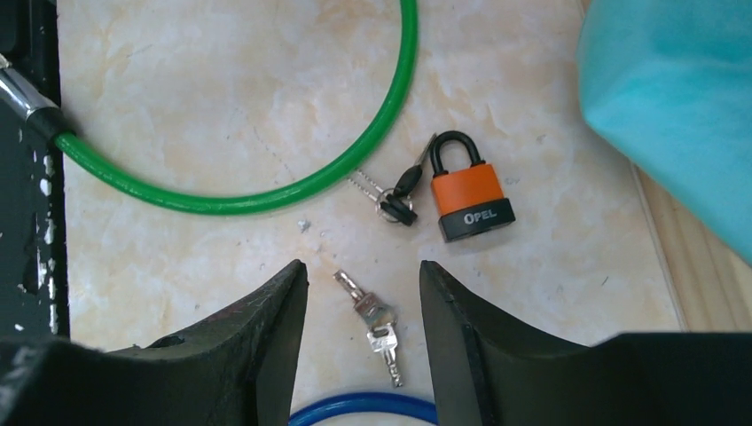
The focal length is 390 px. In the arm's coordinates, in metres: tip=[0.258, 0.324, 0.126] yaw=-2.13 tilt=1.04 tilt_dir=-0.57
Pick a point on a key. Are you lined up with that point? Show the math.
Key: pixel (382, 336)
Going straight down, the gripper lands at: (364, 274)
Gap right in the picture ≈ 0.012 m
Gap up in the picture ≈ -0.040 m
Picture right, in the arm's axes = (cos(yaw), sin(yaw)) = (cos(-2.13), sin(-2.13)) = (-0.531, -0.848)
Picture up, in the arm's axes = (-sin(yaw), cos(yaw)) = (0.848, -0.531)
Move = gap right × picture right + gap up × picture up = 0.012 × (-0.531, -0.848) + (-0.040) × (0.848, -0.531) = (-0.040, 0.011) m
New position = tip + move = (0.258, 0.324) + (-0.040, 0.011) = (0.218, 0.335) m
Distance to move = √((-0.040)² + 0.011²) = 0.041 m
Lined up (within 0.02 m)? 0.041 ≥ 0.02, so no
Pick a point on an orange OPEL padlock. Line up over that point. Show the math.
Orange OPEL padlock: pixel (473, 206)
Going straight down, the gripper lands at: (364, 274)
Gap right in the picture ≈ 0.067 m
Gap up in the picture ≈ 0.041 m
Picture right, in the arm's axes = (cos(yaw), sin(yaw)) = (cos(-2.13), sin(-2.13)) = (-0.531, -0.848)
Picture up, in the arm's axes = (-sin(yaw), cos(yaw)) = (0.848, -0.531)
Move = gap right × picture right + gap up × picture up = 0.067 × (-0.531, -0.848) + 0.041 × (0.848, -0.531) = (-0.001, -0.079) m
New position = tip + move = (0.258, 0.324) + (-0.001, -0.079) = (0.257, 0.245) m
Distance to move = √((-0.001)² + (-0.079)²) = 0.079 m
Lined up already (within 0.02 m)? 0.079 ≥ 0.02, so no
